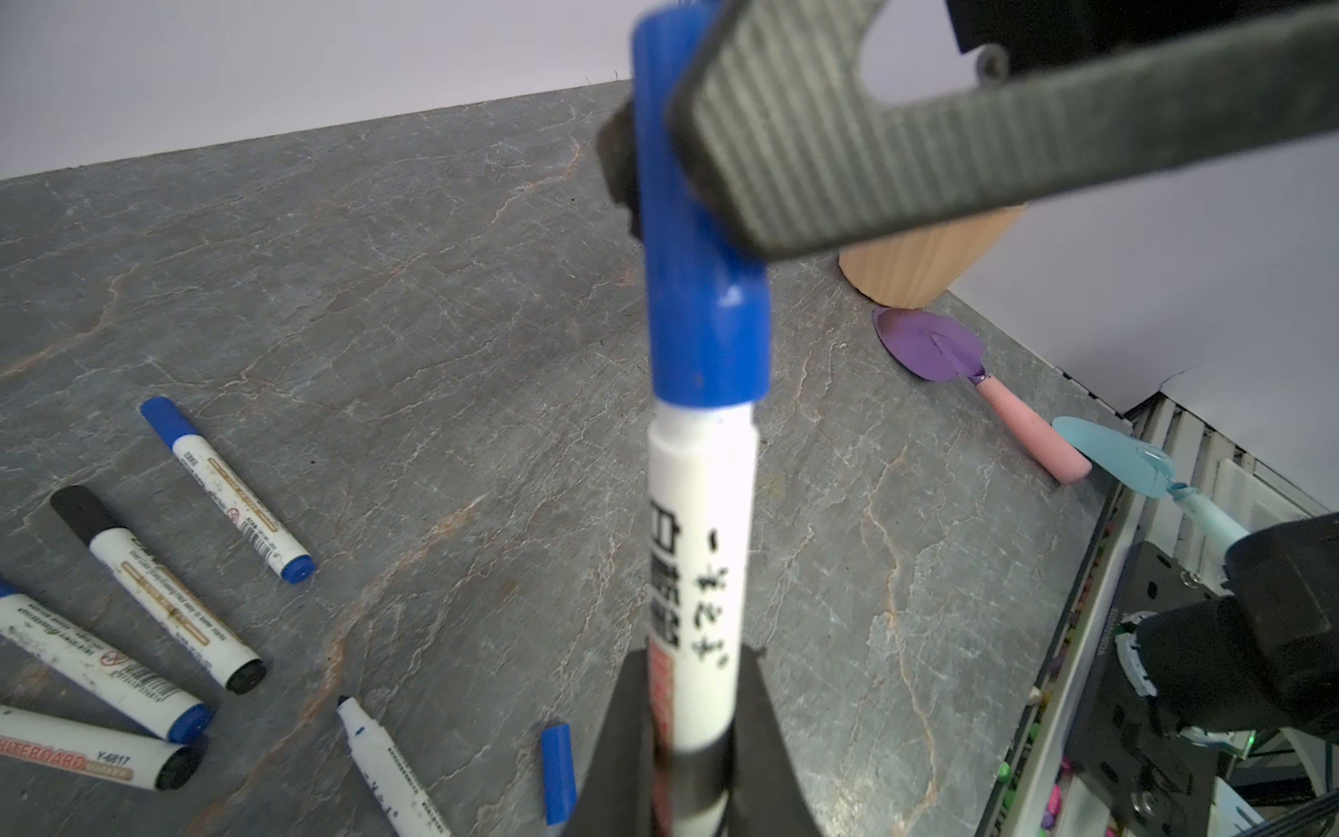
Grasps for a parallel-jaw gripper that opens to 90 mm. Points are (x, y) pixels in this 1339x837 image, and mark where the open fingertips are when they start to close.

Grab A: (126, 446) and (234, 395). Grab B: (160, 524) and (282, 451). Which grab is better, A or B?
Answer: B

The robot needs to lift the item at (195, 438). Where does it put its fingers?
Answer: [[189, 513], [264, 465]]

